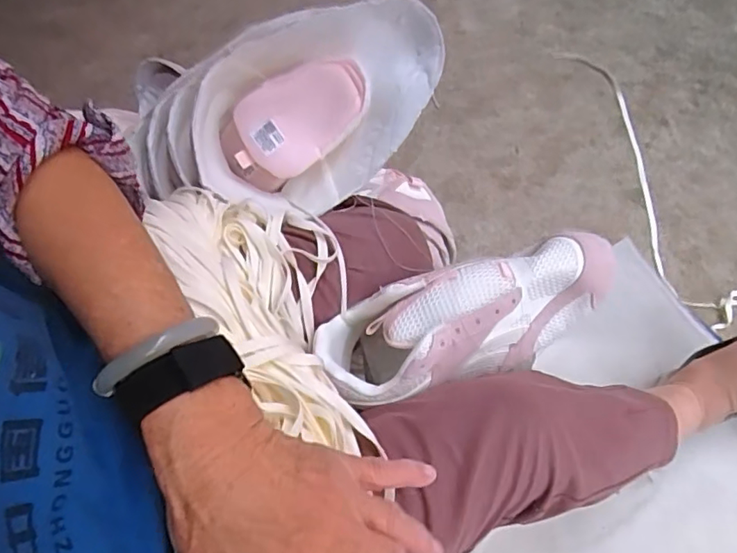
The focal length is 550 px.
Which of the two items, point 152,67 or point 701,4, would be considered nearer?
point 152,67

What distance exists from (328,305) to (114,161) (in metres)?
0.207

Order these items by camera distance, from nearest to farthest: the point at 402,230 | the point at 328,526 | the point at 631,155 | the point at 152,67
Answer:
the point at 328,526
the point at 402,230
the point at 152,67
the point at 631,155

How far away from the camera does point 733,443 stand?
0.682m

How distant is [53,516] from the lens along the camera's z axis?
0.283m

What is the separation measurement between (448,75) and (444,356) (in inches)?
29.78

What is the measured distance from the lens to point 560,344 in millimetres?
761

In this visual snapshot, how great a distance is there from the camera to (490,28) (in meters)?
1.152

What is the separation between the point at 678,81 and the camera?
3.314 ft

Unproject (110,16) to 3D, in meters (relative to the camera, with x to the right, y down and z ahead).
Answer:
(-0.577, -0.581, 1.235)

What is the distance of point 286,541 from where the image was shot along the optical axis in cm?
25.3

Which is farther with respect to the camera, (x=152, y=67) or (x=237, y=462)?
(x=152, y=67)

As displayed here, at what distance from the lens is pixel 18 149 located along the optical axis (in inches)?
10.76

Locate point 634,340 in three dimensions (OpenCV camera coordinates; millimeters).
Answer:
(364, 88, 759)

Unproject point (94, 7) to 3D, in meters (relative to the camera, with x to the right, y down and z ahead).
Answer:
(-0.614, -0.601, 1.237)

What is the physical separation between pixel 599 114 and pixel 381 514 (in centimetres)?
90.4

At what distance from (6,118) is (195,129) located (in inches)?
8.23

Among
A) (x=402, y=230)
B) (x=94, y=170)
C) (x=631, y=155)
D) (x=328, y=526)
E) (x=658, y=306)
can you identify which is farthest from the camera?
(x=631, y=155)

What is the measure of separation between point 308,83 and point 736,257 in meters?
0.706

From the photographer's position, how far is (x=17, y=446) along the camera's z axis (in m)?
0.271

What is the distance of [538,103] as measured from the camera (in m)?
1.014

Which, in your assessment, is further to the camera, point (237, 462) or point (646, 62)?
point (646, 62)

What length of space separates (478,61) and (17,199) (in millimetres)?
953
